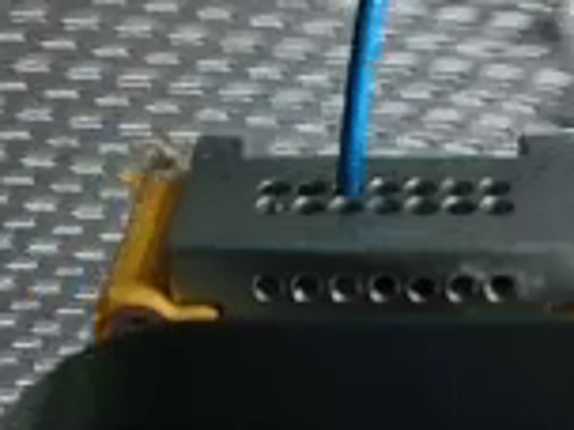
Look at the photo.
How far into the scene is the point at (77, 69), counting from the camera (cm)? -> about 45.6 centimeters
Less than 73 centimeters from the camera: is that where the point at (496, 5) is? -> yes
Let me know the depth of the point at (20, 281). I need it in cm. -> about 50.0 centimeters
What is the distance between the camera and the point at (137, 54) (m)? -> about 0.450 meters
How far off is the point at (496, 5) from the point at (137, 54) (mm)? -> about 140 millimeters
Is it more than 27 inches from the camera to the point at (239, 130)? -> no
